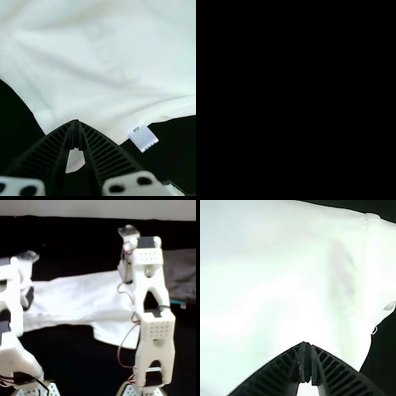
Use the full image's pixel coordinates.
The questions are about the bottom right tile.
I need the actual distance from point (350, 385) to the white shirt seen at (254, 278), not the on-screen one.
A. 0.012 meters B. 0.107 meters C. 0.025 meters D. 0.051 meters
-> B
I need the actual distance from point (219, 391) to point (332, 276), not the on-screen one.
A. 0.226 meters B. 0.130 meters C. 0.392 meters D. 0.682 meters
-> B
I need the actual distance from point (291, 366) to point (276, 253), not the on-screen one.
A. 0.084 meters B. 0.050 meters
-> A
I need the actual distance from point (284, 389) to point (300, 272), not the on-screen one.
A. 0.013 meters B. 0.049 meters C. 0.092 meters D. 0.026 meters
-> C
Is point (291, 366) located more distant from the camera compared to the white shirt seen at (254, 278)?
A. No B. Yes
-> A
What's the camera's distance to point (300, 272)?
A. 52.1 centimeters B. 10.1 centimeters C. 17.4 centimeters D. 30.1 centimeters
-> C
